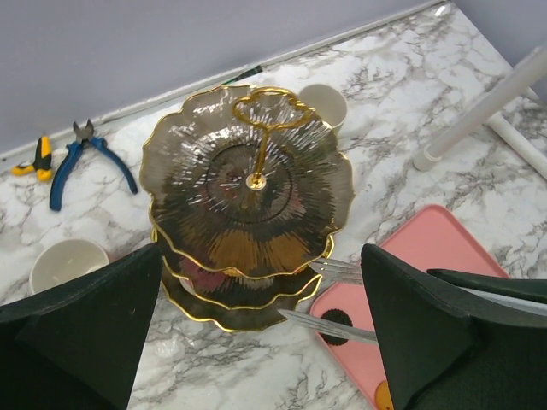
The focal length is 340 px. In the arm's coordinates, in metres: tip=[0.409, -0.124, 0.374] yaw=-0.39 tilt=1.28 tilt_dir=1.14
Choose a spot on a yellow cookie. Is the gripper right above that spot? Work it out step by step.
Yellow cookie: at (382, 397)
Spot straight below the gripper: (241, 318)
Offset right in the picture ≈ 0.195 m
Offset up in the picture ≈ -0.101 m
Picture right, in the arm's axes = (cos(yaw), sin(yaw)) = (cos(-0.39), sin(-0.39)) = (0.925, -0.380)
Picture up, in the arm's axes = (-sin(yaw), cos(yaw)) = (0.380, 0.925)
Move = offset right × picture right + offset up × picture up = 0.195 × (0.925, -0.380) + (-0.101) × (0.380, 0.925) = (0.142, -0.168) m
New position = tip + move = (0.409, -0.124) + (0.142, -0.168) = (0.551, -0.292) m
Length of the move = √(0.142² + (-0.168)²) = 0.220 m
Lined up (within 0.02 m)? 0.220 ≥ 0.02, so no
